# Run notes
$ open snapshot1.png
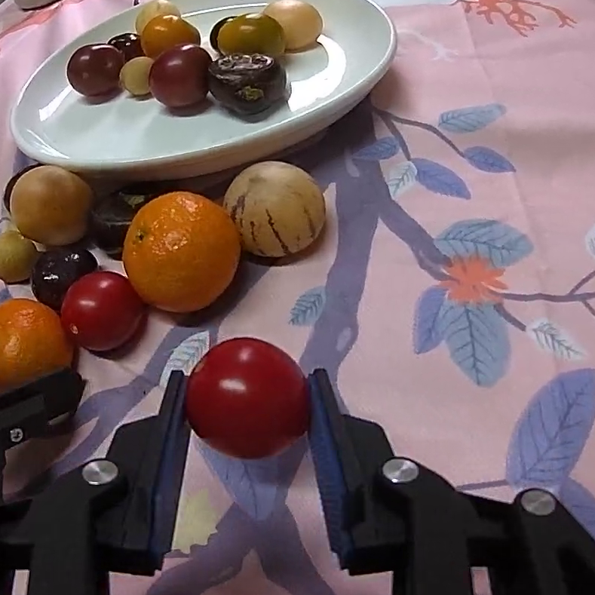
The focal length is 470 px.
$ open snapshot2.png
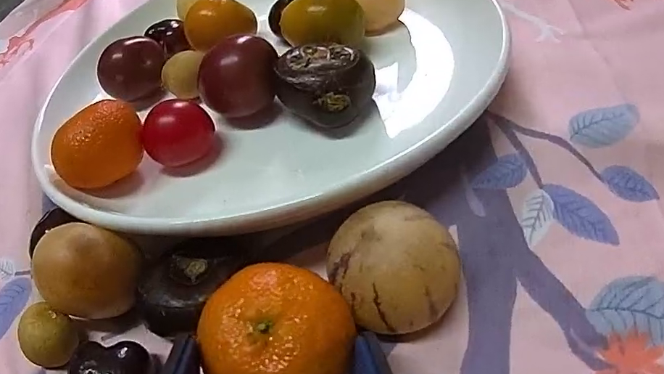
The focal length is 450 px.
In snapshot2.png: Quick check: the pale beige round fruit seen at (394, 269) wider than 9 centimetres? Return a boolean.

false

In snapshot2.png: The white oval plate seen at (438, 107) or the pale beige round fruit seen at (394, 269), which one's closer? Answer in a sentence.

It looks like the pale beige round fruit is nearer.

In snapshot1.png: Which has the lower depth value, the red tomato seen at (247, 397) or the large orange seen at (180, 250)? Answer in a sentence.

The red tomato is closest.

